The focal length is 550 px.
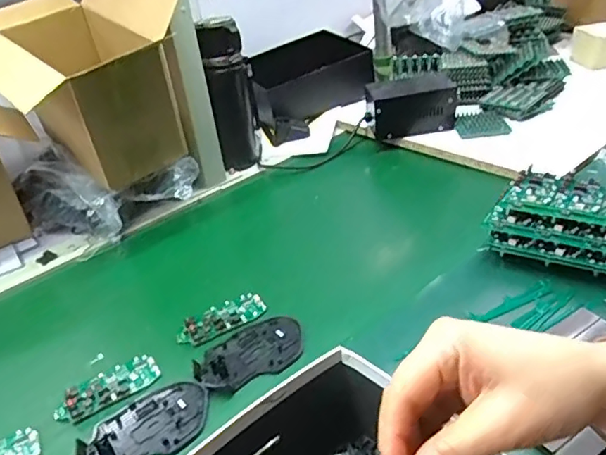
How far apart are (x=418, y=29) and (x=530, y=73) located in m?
0.218

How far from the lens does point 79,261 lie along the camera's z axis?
0.738 metres

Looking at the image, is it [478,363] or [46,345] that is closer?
[478,363]

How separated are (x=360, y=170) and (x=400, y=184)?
0.225 feet

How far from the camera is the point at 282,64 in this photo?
1163mm

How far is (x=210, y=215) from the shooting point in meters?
0.841

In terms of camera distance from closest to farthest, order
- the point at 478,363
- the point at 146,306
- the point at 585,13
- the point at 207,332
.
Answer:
the point at 478,363 < the point at 207,332 < the point at 146,306 < the point at 585,13

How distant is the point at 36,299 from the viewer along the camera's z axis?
2.229ft

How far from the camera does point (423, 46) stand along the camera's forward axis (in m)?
1.042

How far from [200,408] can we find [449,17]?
2.673ft

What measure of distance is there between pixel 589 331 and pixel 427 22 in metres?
0.679

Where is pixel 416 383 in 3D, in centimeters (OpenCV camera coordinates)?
(5.5, 7.6, 26.6)

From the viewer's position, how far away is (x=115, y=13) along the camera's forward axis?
2.409ft

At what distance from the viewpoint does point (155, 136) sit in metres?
0.730

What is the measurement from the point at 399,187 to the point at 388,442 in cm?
61.6

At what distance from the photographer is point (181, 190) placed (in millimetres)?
759

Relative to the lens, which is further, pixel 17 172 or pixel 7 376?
pixel 17 172

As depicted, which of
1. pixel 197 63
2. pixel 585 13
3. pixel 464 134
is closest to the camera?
pixel 197 63

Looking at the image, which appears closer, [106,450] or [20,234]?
[106,450]

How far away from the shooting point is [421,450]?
0.266m

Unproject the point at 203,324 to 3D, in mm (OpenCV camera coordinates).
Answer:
(-107, 104, 589)

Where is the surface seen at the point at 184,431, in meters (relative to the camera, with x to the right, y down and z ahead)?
(-0.104, 0.178, 0.478)

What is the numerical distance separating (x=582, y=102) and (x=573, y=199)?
0.857 m
